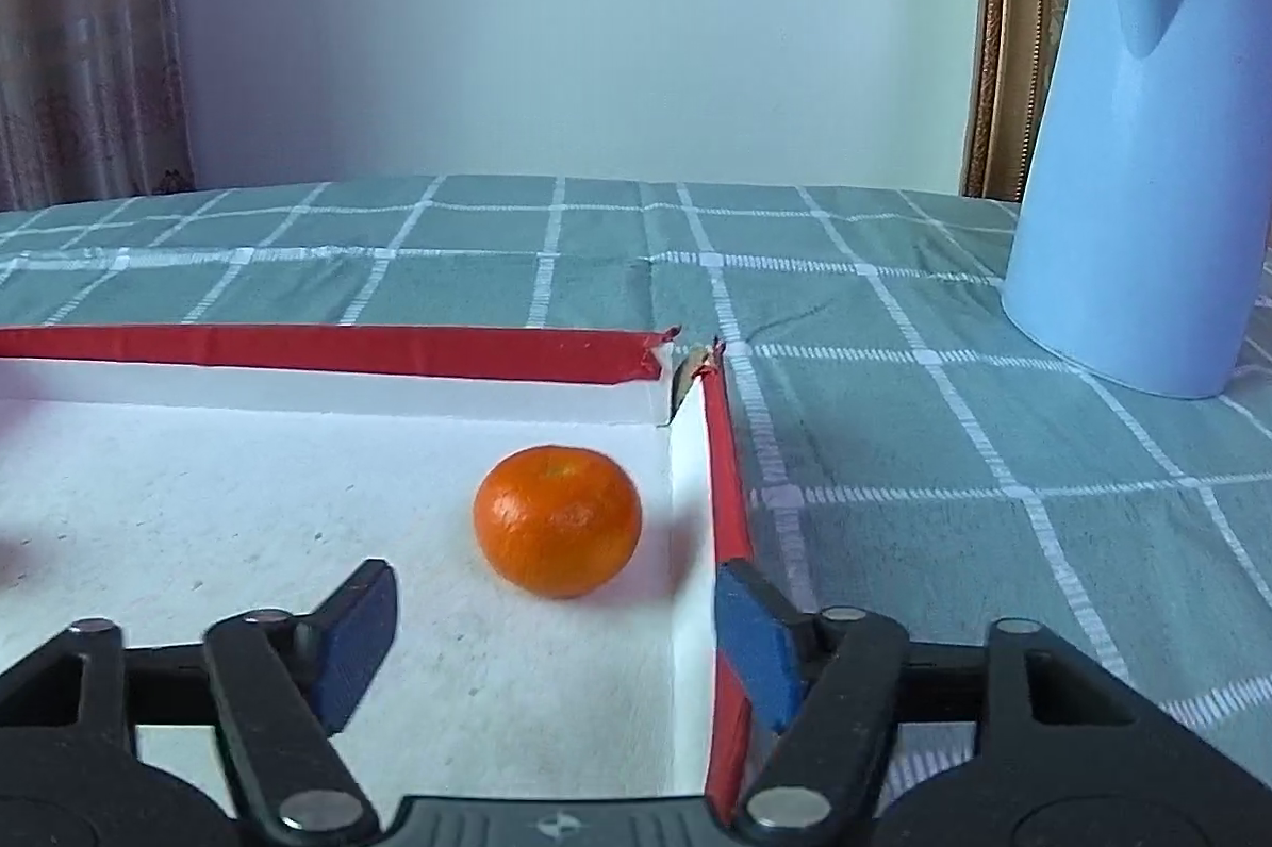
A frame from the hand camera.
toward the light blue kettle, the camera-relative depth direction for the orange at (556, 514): farther
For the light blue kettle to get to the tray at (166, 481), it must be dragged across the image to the left.
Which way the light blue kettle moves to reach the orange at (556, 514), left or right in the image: left.
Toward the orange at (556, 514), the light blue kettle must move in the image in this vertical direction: down.
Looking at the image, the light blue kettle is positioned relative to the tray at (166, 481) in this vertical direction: up.
